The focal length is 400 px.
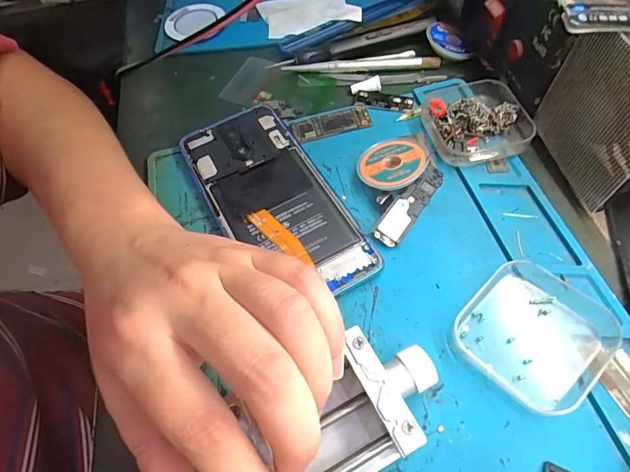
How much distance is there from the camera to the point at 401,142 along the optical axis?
26.8cm

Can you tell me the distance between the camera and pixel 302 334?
134 millimetres

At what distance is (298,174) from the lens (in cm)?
26.5

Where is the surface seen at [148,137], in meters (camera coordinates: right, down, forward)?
(-0.131, -0.077, 0.315)

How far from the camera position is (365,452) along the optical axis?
0.175 meters

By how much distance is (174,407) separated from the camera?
0.128 meters

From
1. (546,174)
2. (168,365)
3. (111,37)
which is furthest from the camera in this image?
(111,37)

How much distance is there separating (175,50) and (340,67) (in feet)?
0.470

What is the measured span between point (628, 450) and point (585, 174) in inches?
5.73

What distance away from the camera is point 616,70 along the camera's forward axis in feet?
0.662

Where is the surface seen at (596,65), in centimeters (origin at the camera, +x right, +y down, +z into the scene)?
(14.9, -9.1, 21.2)

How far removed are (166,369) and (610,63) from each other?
0.249 meters

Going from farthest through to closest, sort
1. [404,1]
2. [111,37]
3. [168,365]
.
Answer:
[111,37] → [404,1] → [168,365]

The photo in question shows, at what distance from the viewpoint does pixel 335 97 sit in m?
0.317

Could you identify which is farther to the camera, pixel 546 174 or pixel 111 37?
pixel 111 37

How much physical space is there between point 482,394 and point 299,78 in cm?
26.3

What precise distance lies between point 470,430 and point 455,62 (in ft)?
0.877

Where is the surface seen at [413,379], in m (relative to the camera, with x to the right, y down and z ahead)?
(0.046, 0.067, 0.186)

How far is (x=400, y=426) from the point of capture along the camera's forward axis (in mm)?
167

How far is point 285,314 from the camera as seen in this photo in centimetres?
13.4

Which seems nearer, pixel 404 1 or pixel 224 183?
pixel 224 183

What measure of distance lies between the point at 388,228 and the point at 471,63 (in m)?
0.170

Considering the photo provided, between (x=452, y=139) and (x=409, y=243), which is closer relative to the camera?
(x=409, y=243)
